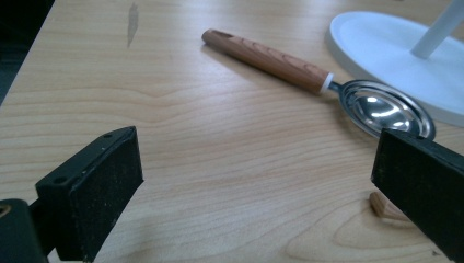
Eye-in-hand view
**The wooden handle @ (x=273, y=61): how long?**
4.7 in

